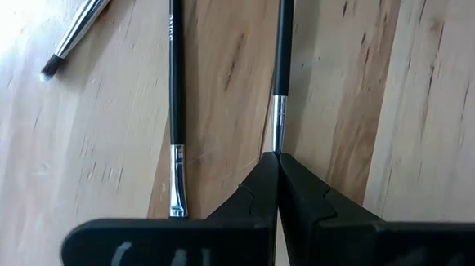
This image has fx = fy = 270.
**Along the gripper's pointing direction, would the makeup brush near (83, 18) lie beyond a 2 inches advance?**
No

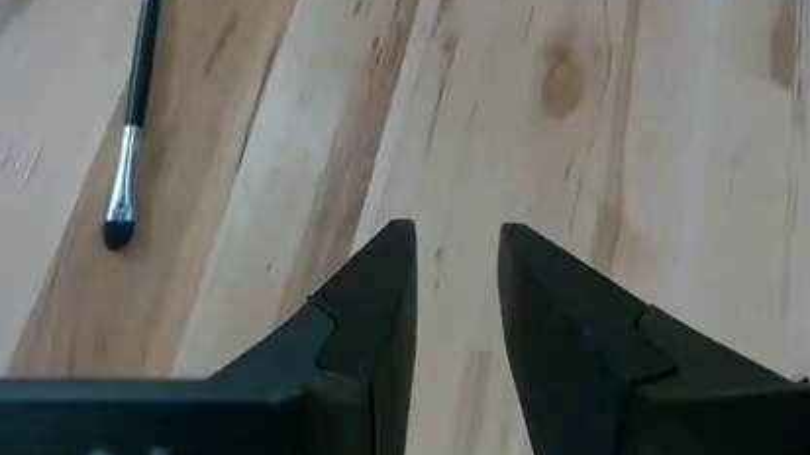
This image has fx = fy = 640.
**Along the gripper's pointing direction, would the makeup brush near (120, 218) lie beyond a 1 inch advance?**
Yes

